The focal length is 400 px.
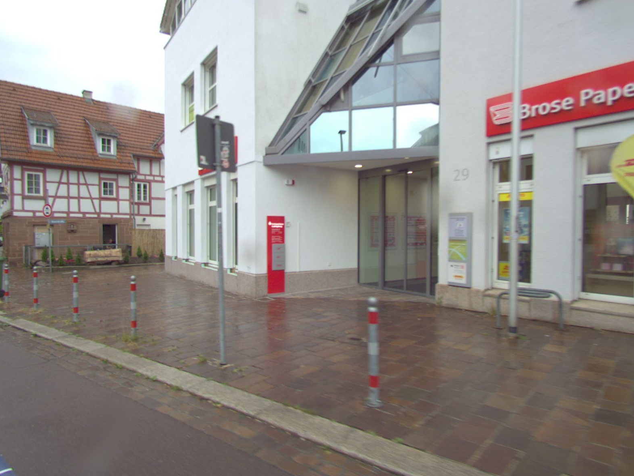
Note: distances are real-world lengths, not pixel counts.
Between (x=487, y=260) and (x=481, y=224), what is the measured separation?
0.65 m

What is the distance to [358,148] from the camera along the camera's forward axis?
8756 mm

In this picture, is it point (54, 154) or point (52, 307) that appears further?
point (54, 154)

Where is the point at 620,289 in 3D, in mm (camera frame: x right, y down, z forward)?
(4706, 786, 6618)

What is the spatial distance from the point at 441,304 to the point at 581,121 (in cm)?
383

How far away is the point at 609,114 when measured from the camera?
6.08m

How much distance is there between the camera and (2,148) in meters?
24.1

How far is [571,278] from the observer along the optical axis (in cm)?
650

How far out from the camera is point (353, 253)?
1103 centimetres

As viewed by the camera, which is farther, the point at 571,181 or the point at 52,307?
the point at 52,307

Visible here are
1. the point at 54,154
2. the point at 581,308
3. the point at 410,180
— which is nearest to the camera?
the point at 581,308

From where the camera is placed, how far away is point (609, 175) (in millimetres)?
6333

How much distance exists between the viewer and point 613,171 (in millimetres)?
6299

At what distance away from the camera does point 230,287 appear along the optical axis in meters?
10.5

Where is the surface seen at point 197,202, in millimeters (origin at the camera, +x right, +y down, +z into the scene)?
(-3803, -1085, 12595)

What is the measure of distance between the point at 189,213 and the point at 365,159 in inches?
294

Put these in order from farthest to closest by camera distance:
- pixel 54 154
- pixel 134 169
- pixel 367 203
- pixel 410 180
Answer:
1. pixel 134 169
2. pixel 54 154
3. pixel 410 180
4. pixel 367 203

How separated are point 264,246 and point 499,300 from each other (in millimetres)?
4967

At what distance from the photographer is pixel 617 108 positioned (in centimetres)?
605

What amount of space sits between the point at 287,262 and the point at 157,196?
20.6 m

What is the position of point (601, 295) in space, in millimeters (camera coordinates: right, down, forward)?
(4301, 853, 6432)

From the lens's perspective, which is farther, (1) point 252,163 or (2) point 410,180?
(2) point 410,180

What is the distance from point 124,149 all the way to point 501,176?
24273 mm
